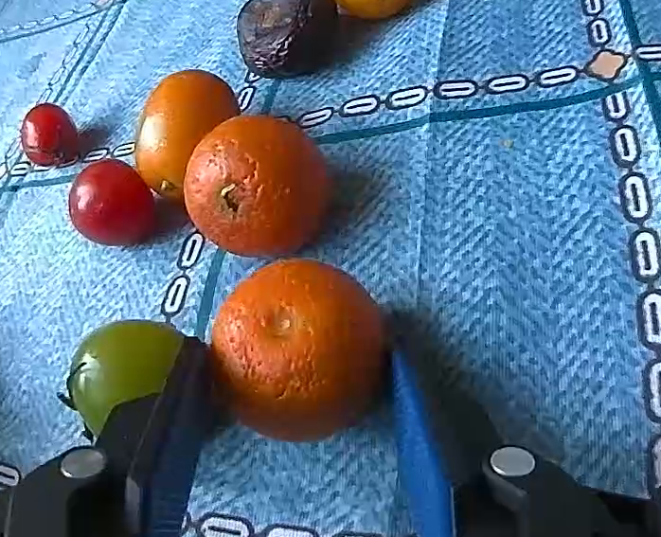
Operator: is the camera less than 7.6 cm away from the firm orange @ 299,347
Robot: nope
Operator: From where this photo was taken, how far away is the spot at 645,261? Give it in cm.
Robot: The spot at 645,261 sits about 12.2 cm away.
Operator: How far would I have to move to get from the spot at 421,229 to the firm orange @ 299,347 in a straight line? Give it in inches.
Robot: About 2.1 in apart.
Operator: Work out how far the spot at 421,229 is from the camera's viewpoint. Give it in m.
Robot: It's about 0.149 m away.
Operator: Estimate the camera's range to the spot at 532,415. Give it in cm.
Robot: Estimated at 11.6 cm.
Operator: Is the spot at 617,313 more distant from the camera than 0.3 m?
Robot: nope
